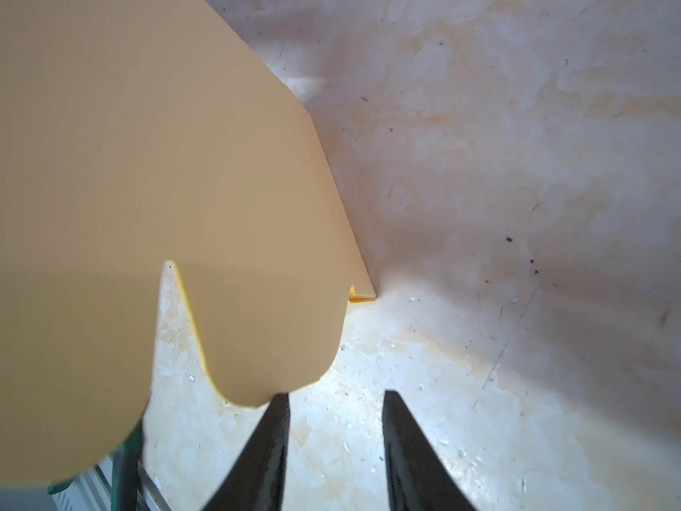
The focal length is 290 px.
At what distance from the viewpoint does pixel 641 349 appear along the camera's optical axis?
0.428ft

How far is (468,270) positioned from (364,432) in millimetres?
113

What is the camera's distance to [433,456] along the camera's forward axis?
0.069 m

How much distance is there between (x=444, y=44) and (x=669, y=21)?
103 mm

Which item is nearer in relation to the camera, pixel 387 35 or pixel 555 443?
pixel 555 443

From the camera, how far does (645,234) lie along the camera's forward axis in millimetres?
134

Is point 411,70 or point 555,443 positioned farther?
point 411,70

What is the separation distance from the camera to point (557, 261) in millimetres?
147

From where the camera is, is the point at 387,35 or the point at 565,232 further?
the point at 387,35

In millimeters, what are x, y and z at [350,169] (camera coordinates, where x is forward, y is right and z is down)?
(208, 7, -59)

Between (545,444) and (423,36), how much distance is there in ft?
0.769

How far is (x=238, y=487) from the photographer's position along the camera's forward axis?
6.0 cm

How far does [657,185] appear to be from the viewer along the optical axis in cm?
13.3

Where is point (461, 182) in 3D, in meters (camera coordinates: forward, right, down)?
(0.172, 0.072, -0.041)

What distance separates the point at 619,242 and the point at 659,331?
0.039 metres

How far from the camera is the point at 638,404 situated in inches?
5.09

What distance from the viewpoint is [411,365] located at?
0.572 feet

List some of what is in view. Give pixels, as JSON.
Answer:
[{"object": "box", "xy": [95, 177]}]
